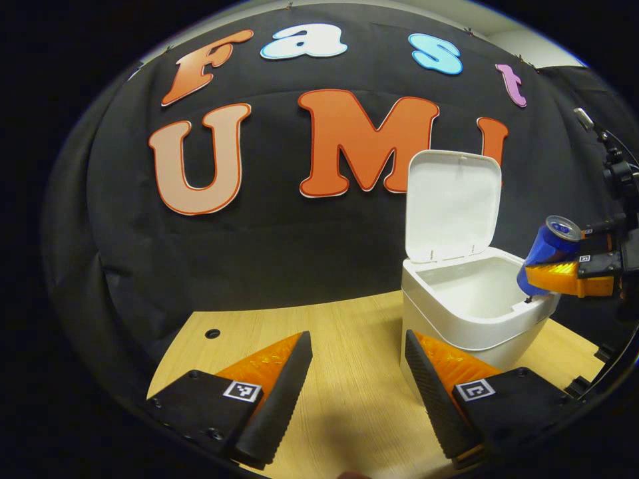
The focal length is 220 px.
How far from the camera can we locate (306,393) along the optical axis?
1.076 ft

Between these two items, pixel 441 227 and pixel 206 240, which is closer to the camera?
pixel 441 227

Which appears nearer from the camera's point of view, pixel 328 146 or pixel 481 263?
pixel 481 263

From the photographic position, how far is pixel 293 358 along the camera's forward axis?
10.3 centimetres

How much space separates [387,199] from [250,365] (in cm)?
57.0

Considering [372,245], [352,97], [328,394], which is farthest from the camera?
[372,245]

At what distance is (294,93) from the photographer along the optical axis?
43.5cm

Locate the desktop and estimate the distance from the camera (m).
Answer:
(343, 333), 0.529 m

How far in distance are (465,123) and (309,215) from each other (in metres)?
0.628

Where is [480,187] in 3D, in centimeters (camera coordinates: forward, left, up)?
(29.7, -28.9, 11.3)

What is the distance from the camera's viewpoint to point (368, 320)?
569mm

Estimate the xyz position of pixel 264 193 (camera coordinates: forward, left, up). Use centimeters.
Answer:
(52.9, 14.5, 13.2)

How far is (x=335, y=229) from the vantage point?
1.948ft

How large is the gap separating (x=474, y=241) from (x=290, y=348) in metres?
0.394

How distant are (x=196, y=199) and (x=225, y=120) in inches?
9.89

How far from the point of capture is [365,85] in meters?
0.438

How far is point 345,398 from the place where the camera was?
303mm

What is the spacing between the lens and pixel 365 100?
17.97 inches
